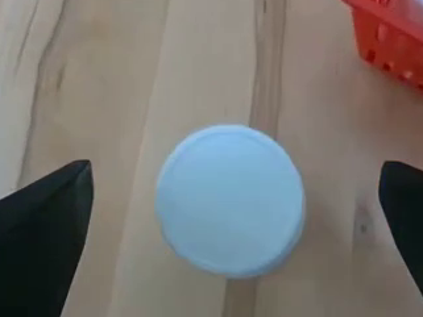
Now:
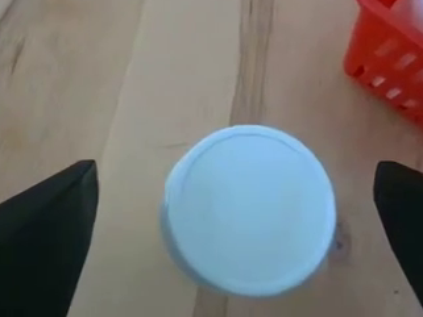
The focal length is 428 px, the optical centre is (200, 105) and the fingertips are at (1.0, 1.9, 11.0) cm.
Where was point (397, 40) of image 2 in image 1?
[386, 26]
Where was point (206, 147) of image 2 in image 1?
[185, 148]
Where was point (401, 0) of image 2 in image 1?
out of view
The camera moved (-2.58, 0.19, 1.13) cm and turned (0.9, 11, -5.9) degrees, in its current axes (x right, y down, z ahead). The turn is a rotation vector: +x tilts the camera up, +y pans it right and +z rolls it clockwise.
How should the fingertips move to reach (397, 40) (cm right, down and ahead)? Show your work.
In image 1: (386, 26)
Lens distortion: small
Corrected for the turn = (386, 26) rotated by (-0.9, -11, 5.9) degrees = (301, 52)
Disparity in x = 301 - 397 = -96 px
Pixels from centre = 301 - 200 = 101 px
Depth = (focal length * move right - pixels from centre * move ahead) / disparity = (428 * (-2.58) - 101 * 1.13) / (-96) = (-1104.24 - 114.13) / (-96) = -1218.37 / (-96) = 12.7 cm
Right of the camera = (x - centre x) * depth / focal length = (397 - 200) * 12.7 / 428 = 5.8 cm
Down from the camera = (y - centre y) * depth / focal length = (40 - 105) * 12.7 / 428 = -1.9 cm
Offset = (right, down, depth) - fingertips = (5.8, -1.9, 12.7) - (1.0, 1.9, 11.0) = (4.8, -3.8, 1.7) cm
Between the fingers? no
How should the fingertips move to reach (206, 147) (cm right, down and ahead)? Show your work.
In image 1: (185, 148)
Lens distortion: small
Corrected for the turn = (185, 148) rotated by (-0.9, -11, 5.9) degrees = (96, 150)
Disparity in x = 96 - 206 = -110 px
Pixels from centre = 96 - 200 = -104 px
Depth = (focal length * move right - pixels from centre * move ahead) / disparity = (428 * (-2.58) - (-104) * 1.13) / (-110) = (-1104.24 - (-117.52)) / (-110) = -986.72 / (-110) = 9.0 cm
Right of the camera = (x - centre x) * depth / focal length = (206 - 200) * 9.0 / 428 = 0.1 cm
Down from the camera = (y - centre y) * depth / focal length = (147 - 105) * 9.0 / 428 = 0.9 cm
Offset = (right, down, depth) - fingertips = (0.1, 0.9, 9.0) - (1.0, 1.9, 11.0) = (-0.9, -1.0, -2.0) cm
Between the fingers? maybe
